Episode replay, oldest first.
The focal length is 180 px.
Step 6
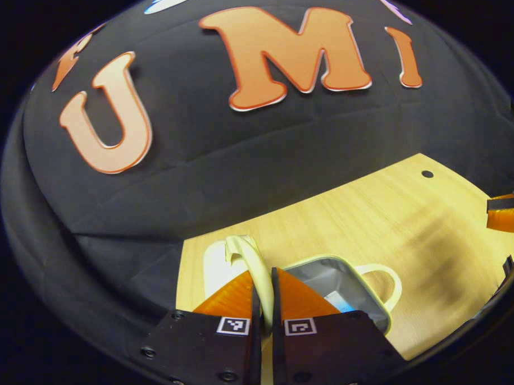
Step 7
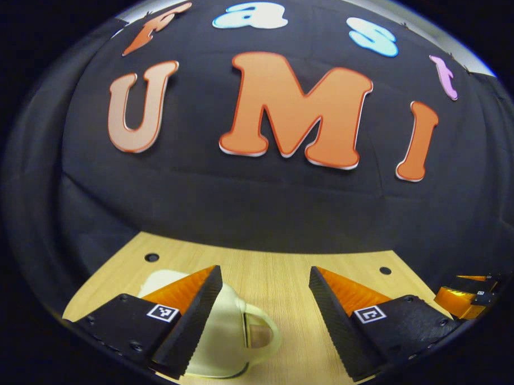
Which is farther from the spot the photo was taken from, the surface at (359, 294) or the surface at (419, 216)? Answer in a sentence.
In this photo, of the surface at (359, 294) and the surface at (419, 216), the more distant one is the surface at (419, 216).
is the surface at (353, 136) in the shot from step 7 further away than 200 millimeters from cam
Yes.
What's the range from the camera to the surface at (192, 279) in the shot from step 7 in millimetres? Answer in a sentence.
Along the camera's viewing axis, the surface at (192, 279) in the shot from step 7 is 115 millimeters out.
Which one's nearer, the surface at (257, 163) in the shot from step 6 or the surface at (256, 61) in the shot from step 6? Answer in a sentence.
Of the surface at (256, 61) in the shot from step 6 and the surface at (257, 163) in the shot from step 6, the one nearer the lens is the surface at (256, 61) in the shot from step 6.
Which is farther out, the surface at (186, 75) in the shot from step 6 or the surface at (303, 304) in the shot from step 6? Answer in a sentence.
Of the surface at (186, 75) in the shot from step 6 and the surface at (303, 304) in the shot from step 6, the one sitting further away is the surface at (186, 75) in the shot from step 6.
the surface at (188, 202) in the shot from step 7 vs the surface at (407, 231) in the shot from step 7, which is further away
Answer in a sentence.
Of the surface at (188, 202) in the shot from step 7 and the surface at (407, 231) in the shot from step 7, the one with the larger depth is the surface at (407, 231) in the shot from step 7.
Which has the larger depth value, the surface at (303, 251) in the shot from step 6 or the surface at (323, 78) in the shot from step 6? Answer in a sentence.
For the surface at (303, 251) in the shot from step 6 versus the surface at (323, 78) in the shot from step 6, the deeper object is the surface at (303, 251) in the shot from step 6.
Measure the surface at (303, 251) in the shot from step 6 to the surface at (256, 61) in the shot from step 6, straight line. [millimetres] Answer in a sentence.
Between the surface at (303, 251) in the shot from step 6 and the surface at (256, 61) in the shot from step 6, the distance is 595 millimeters.
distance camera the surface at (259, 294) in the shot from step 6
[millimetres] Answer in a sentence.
The camera sees the surface at (259, 294) in the shot from step 6 at a depth of 96 millimeters.
